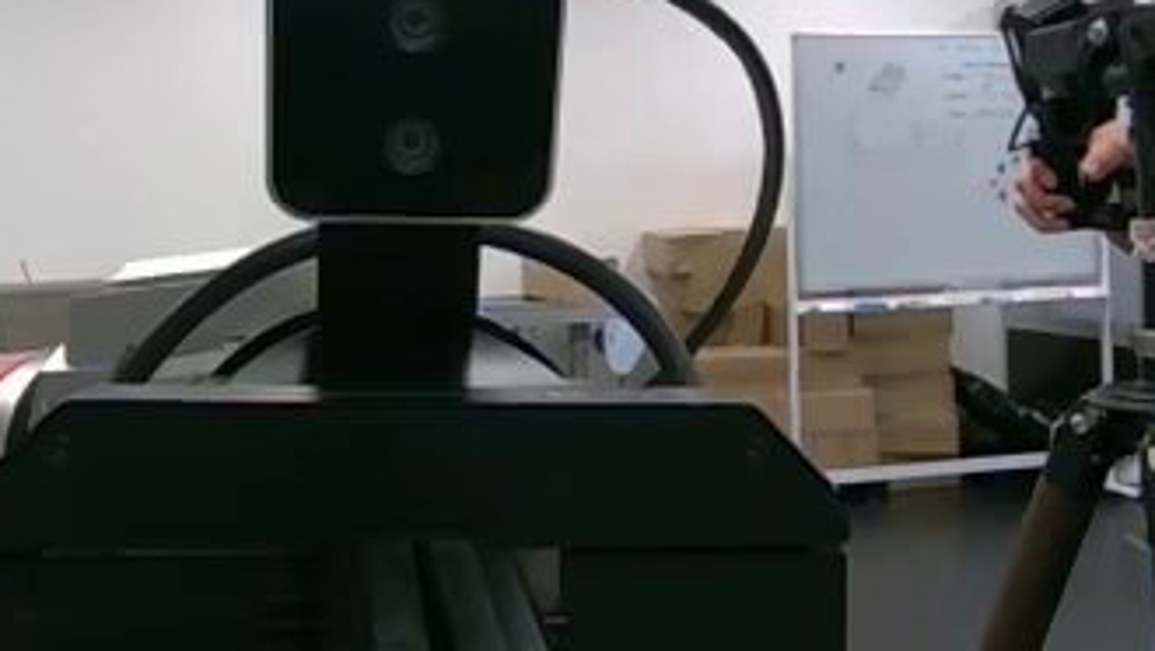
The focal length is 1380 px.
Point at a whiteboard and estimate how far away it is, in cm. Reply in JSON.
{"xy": [887, 159], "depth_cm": 499.8}
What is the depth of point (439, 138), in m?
0.192
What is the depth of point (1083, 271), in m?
5.136
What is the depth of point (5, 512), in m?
0.164
